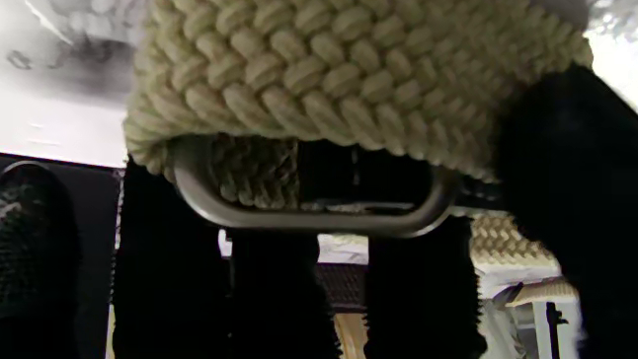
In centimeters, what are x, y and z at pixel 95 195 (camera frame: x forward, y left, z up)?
(17.7, 7.5, -0.5)

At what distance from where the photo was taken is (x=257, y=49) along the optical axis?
0.227 feet

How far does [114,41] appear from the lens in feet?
0.34

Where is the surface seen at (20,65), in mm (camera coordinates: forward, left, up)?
(112, 65, 25)

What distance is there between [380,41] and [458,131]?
0.02m

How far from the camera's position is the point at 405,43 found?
2.82 inches

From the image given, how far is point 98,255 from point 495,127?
14.1cm

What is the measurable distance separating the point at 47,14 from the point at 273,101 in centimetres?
5.4

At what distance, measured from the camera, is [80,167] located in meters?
0.18

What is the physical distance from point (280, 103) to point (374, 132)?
1.3cm

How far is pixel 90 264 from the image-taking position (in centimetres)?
17.3

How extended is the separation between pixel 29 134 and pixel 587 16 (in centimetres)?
14.2

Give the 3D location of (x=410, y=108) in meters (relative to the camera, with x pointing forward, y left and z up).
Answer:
(0.072, -0.012, 0.009)

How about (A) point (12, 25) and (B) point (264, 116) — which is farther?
(A) point (12, 25)

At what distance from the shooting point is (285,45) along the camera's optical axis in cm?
6.9

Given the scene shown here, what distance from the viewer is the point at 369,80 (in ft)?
0.23

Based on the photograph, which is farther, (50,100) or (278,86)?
(50,100)

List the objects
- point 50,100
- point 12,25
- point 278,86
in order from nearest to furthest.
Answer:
point 278,86 → point 12,25 → point 50,100

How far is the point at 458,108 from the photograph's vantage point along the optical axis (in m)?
0.07

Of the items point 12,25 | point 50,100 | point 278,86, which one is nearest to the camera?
point 278,86

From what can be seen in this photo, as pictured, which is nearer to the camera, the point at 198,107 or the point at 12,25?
the point at 198,107

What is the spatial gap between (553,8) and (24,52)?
10.3 cm

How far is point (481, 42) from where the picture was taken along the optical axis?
7.8 cm
